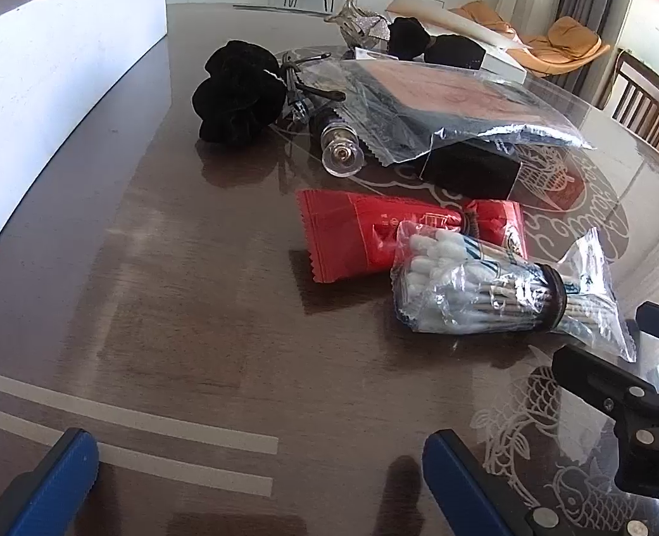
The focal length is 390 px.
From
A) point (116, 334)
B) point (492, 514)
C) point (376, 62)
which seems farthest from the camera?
point (376, 62)

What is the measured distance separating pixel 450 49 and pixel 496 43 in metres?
0.24

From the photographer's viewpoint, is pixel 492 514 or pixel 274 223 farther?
pixel 274 223

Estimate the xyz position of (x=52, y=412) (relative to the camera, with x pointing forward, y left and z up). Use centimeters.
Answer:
(10.2, 9.3, -4.8)

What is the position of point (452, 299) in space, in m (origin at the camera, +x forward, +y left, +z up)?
(0.132, -0.044, -0.010)

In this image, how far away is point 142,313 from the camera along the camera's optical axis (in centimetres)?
13.5

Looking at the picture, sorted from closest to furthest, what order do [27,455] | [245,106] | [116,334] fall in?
[27,455] < [116,334] < [245,106]

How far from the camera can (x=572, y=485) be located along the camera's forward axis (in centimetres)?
12.2

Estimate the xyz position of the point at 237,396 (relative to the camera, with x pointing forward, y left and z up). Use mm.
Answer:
(122, 30, -43)

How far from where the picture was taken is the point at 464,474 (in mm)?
85

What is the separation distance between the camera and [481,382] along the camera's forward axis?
145mm

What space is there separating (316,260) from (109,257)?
89mm

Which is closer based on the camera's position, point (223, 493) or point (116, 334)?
point (223, 493)

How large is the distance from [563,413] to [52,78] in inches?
12.63

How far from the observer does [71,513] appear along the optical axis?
0.230 ft

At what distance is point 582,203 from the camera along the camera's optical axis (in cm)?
27.7

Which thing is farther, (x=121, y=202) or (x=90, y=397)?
(x=121, y=202)

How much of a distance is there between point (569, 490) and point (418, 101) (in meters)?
0.20

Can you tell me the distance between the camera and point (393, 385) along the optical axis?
0.14m

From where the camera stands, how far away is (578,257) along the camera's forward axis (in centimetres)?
16.4

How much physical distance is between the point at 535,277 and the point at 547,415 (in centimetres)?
5.8

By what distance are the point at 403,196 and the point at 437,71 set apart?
4.36 inches

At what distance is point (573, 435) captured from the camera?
5.42 inches
